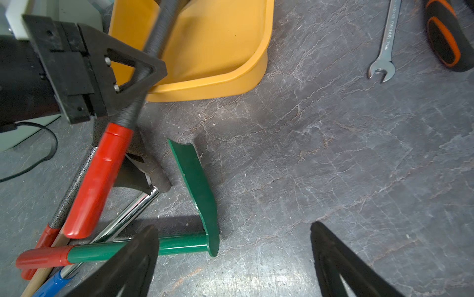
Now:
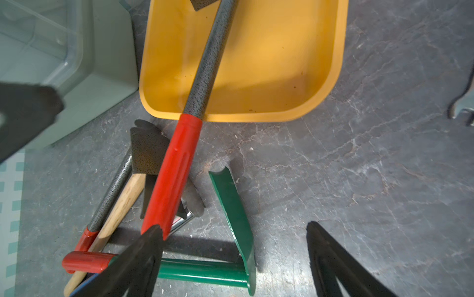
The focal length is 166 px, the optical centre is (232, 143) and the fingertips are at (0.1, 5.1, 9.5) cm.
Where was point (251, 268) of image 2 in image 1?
[214, 234]
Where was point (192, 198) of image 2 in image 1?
[159, 178]
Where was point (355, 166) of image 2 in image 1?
[300, 127]
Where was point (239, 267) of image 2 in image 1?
[202, 233]
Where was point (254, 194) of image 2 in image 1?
[216, 166]
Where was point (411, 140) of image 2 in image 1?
[342, 99]
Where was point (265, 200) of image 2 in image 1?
[226, 169]
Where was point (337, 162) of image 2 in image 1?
[286, 126]
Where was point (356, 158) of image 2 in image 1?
[301, 120]
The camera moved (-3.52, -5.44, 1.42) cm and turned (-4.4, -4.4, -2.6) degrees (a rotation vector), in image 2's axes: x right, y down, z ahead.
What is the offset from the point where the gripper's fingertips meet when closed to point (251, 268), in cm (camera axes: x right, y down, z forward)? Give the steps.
In image 1: (214, 234)
Lens distortion: small
Without the rotation = (214, 234) rotated by (4.4, 4.4, 2.6) degrees = (224, 217)
Disparity in y = 217 - 268 = -51 px
Pixels from centre = 217 - 143 = 74 px
Depth = (focal length * move down - pixels from centre * move ahead) / disparity = (166 * (-5.44) - 74 * 1.42) / (-51) = (-903.04 - 105.08) / (-51) = -1008.12 / (-51) = 19.8 cm
Right of the camera: about 2.2 cm
Down from the camera: about 13.9 cm
From the fingertips = (right, down, depth) - fingertips = (2.2, 13.9, 19.8) - (0.1, 5.1, 9.5) = (2.1, 8.8, 10.3) cm
Between the fingers? no
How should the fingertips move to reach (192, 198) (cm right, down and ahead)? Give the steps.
In image 1: (159, 178)
Lens distortion: small
Without the rotation = (159, 178) rotated by (4.4, 4.4, 2.6) degrees = (173, 161)
Disparity in y = 161 - 198 = -37 px
Pixels from centre = 161 - 143 = 18 px
Depth = (focal length * move down - pixels from centre * move ahead) / disparity = (166 * (-5.44) - 18 * 1.42) / (-37) = (-903.04 - 25.56) / (-37) = -928.6 / (-37) = 25.1 cm
Right of the camera: about -6.2 cm
Down from the camera: about 7.7 cm
From the fingertips = (right, down, depth) - fingertips = (-6.2, 7.7, 25.1) - (0.1, 5.1, 9.5) = (-6.3, 2.6, 15.6) cm
Between the fingers? no
